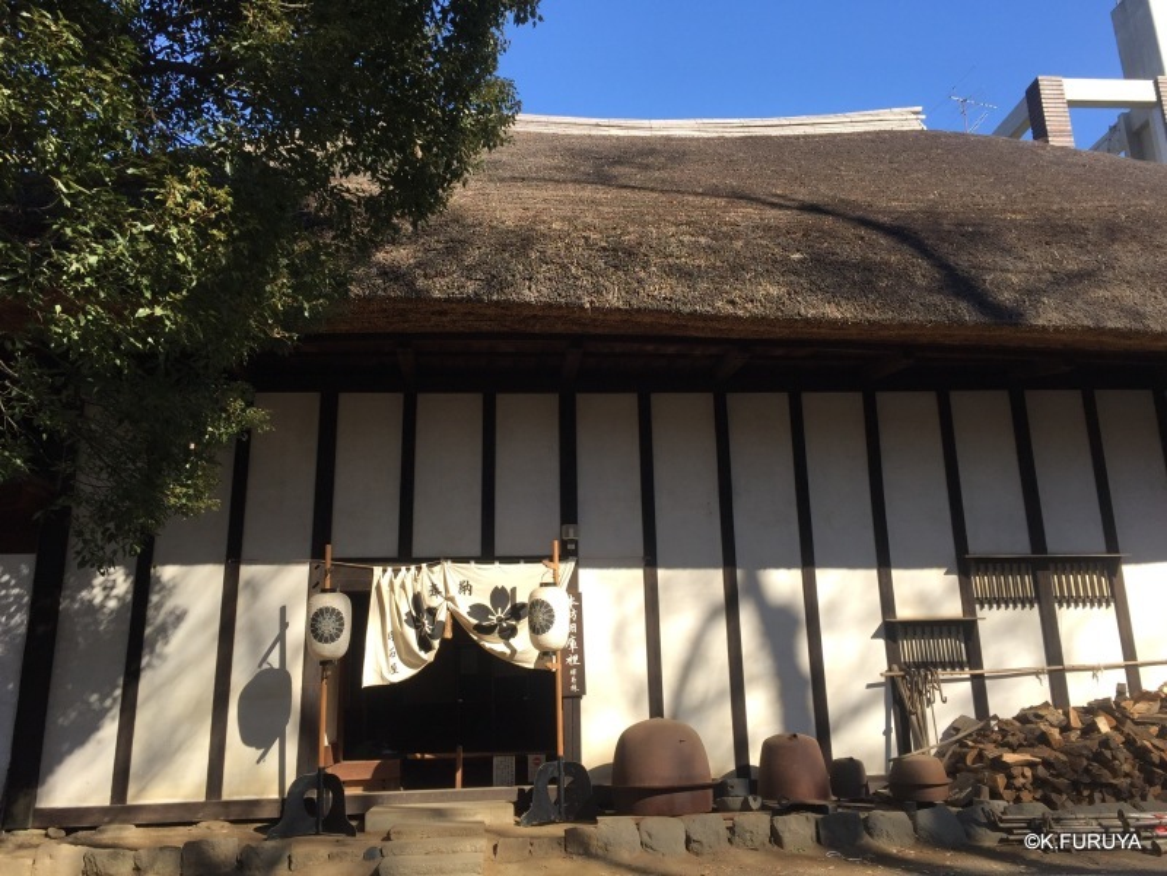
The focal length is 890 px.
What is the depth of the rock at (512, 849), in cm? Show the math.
Endpoints: (494, 849), (529, 849)
Real size ≈ 22.0 cm
Size in the image = 529 − 494 = 35 px
Depth = focal length × real size ÷ size in the image = 890 × 22.0 ÷ 35 = 559.4 cm
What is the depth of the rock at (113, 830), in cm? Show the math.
Endpoints: (95, 829), (136, 829)
Real size ≈ 28.5 cm
Size in the image = 136 − 95 = 41 px
Depth = focal length × real size ÷ size in the image = 890 × 28.5 ÷ 41 = 618.7 cm
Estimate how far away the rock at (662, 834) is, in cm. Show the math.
Endpoints: (639, 835), (686, 835)
Real size ≈ 29.1 cm
Size in the image = 686 − 639 = 47 px
Depth = focal length × real size ÷ size in the image = 890 × 29.1 ÷ 47 = 551.0 cm
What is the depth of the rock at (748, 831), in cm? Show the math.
Endpoints: (731, 831), (770, 831)
Real size ≈ 25.0 cm
Size in the image = 770 − 731 = 39 px
Depth = focal length × real size ÷ size in the image = 890 × 25.0 ÷ 39 = 570.5 cm
